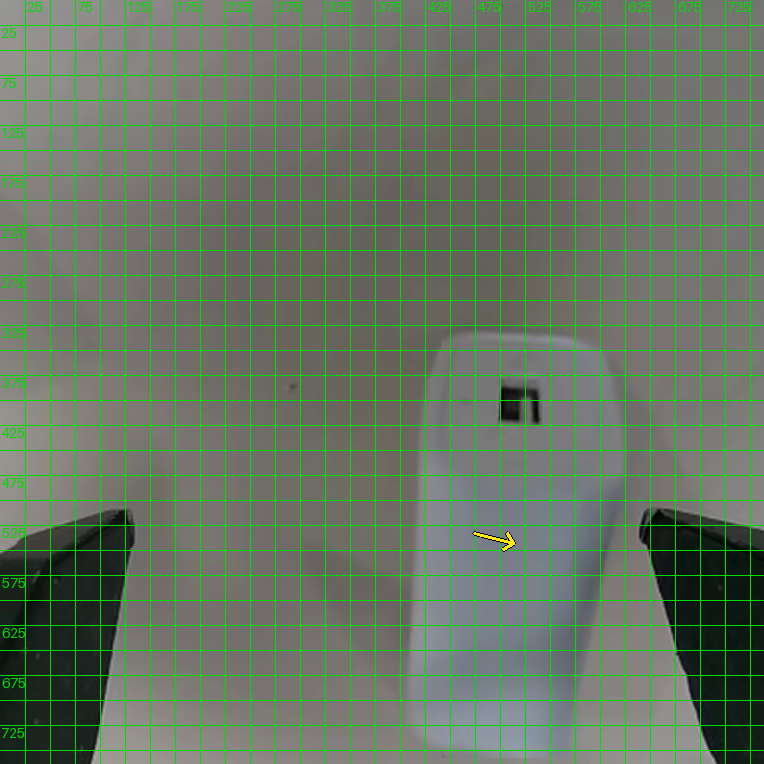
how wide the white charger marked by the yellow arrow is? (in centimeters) 2.4
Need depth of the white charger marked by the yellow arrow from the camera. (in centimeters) 9.5
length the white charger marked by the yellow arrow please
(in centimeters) 6.1
